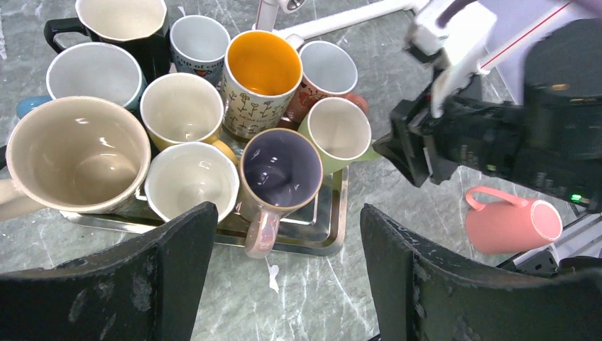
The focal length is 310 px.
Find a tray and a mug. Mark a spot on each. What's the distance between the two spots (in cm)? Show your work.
Tray: at (312, 229), depth ~ 42.2 cm
Mug: at (515, 224), depth ~ 42.9 cm
Gap in the image plane ~ 28.7 cm
Depth gap = 42.9 - 42.2 = 0.7 cm
Total distance = sqrt(gap in the image plane**2 + depth gap**2) = sqrt(28.7**2 + 0.7**2) = 28.7 cm
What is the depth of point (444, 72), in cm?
22.0
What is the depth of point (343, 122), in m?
0.390
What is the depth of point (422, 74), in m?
0.579
